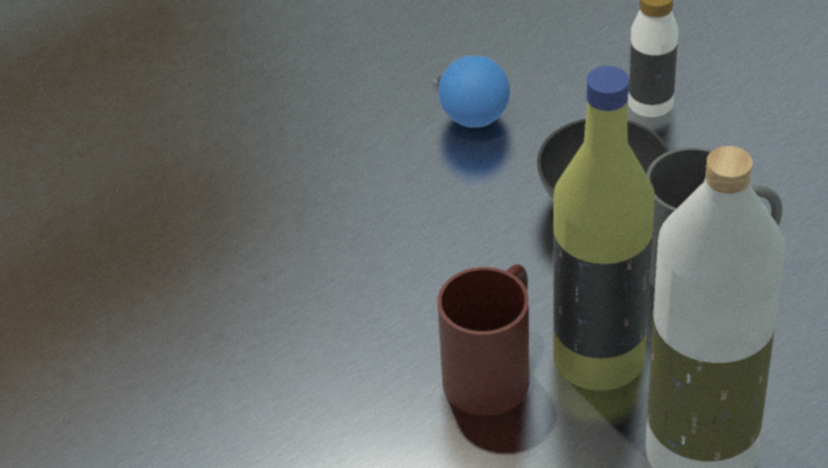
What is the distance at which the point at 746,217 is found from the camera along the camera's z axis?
4.105 feet

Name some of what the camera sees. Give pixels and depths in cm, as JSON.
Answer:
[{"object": "ball", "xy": [474, 91], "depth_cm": 168.9}, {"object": "mug", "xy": [484, 357], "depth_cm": 144.2}]

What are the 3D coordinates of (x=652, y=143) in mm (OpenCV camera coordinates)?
(213, -81, 1652)

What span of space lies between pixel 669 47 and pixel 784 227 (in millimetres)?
196

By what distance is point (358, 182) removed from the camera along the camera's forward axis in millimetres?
1692

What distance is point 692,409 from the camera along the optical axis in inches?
53.62

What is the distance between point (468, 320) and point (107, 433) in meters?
0.31

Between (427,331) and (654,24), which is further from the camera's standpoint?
(654,24)

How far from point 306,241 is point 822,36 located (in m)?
0.56

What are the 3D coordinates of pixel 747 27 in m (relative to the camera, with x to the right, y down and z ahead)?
(0.328, -0.203, 1.819)

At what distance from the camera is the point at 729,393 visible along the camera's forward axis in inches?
52.93

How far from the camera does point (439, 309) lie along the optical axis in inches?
56.83

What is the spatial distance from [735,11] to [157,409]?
0.72 meters

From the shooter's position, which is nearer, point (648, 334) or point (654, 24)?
point (648, 334)

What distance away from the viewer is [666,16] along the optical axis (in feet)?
5.45

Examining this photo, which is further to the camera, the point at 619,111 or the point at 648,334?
the point at 648,334

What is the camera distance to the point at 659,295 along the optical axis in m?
1.32

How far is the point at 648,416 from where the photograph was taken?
1425 millimetres
